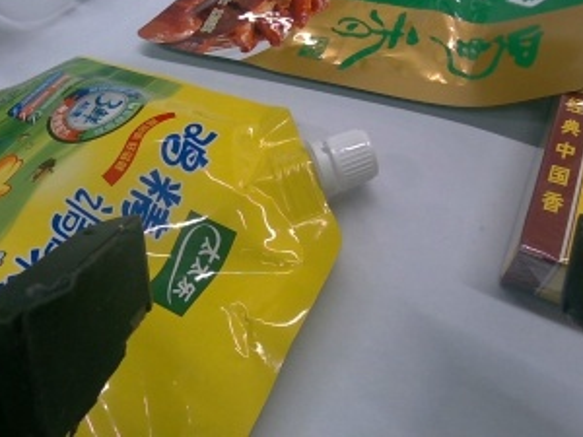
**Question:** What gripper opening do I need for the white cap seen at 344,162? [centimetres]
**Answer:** 2.1

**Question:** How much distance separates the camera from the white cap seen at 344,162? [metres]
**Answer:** 0.147

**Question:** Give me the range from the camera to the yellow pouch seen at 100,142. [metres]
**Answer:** 0.165

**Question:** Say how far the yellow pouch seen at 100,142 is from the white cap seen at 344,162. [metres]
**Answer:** 0.097

